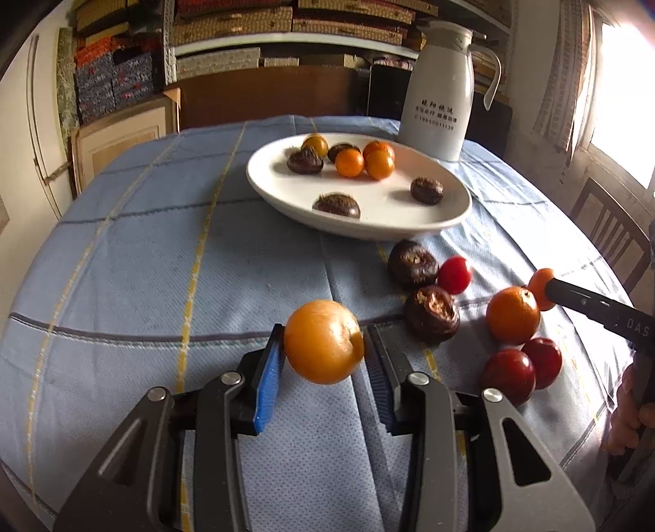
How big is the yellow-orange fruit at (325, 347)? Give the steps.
Real size ≈ 3.9 cm
Opposite edges: (308, 302), (338, 382)
Apparent size = sqrt((338 - 308)^2 + (382 - 302)^2) = 85 px
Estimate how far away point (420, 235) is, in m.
0.20
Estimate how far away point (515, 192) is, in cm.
36.9
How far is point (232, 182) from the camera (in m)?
0.29
